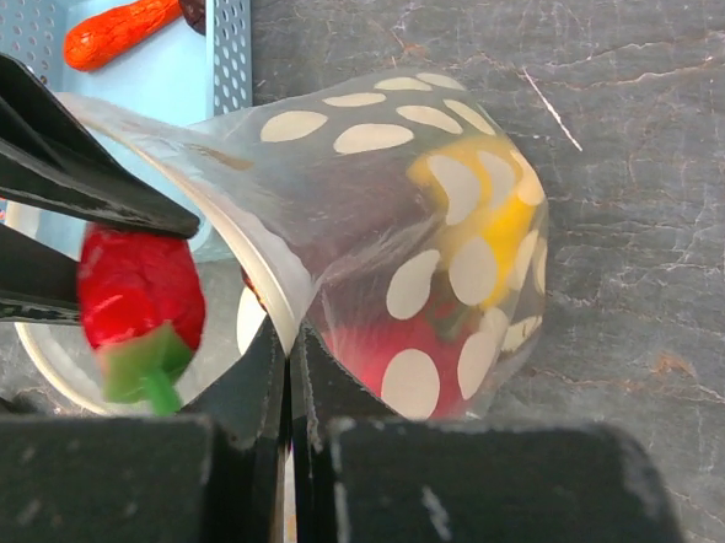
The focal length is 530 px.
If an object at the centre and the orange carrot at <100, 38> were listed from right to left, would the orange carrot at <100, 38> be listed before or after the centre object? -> After.
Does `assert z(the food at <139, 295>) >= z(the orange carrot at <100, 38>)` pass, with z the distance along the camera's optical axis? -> No.
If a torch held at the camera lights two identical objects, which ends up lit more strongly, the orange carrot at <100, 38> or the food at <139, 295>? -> The food.
